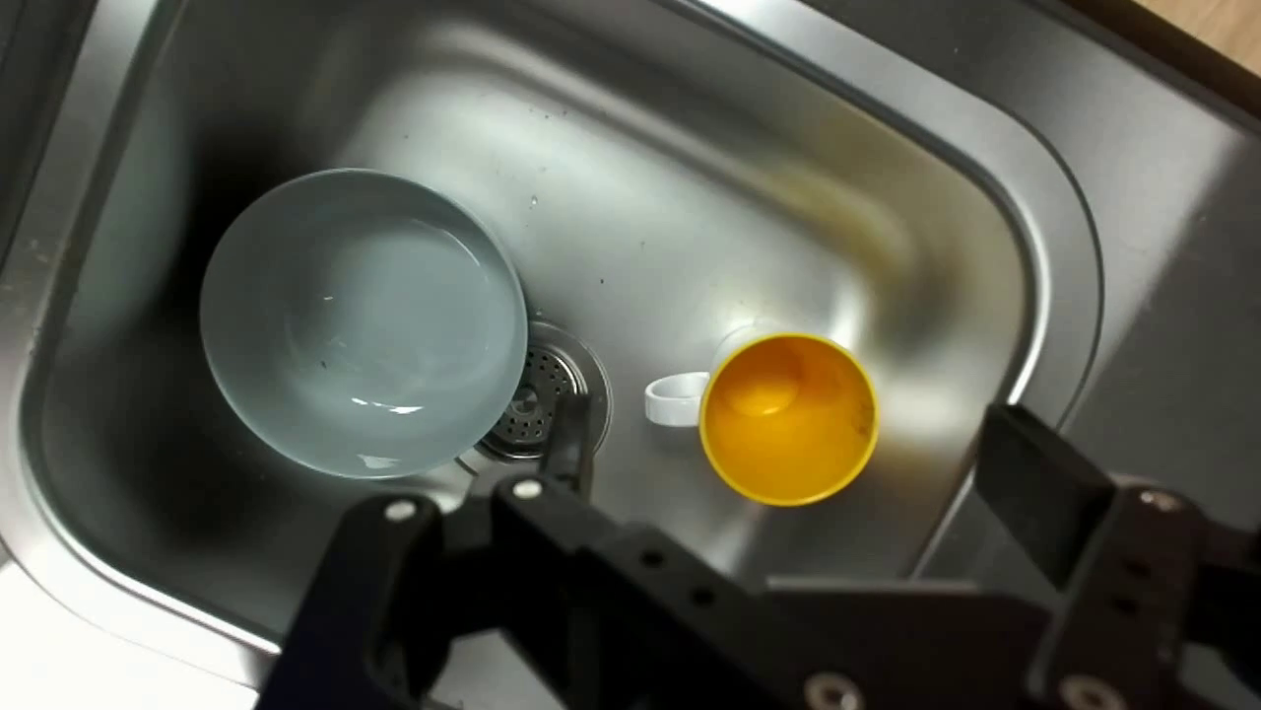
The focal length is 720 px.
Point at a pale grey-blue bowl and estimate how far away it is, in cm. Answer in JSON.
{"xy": [365, 325], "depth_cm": 47.0}
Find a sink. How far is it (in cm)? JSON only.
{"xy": [611, 227], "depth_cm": 46.4}
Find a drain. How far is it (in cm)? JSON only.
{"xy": [532, 399], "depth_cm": 48.8}
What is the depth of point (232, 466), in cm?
45.7
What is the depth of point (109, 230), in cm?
34.6
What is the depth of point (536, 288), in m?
0.47
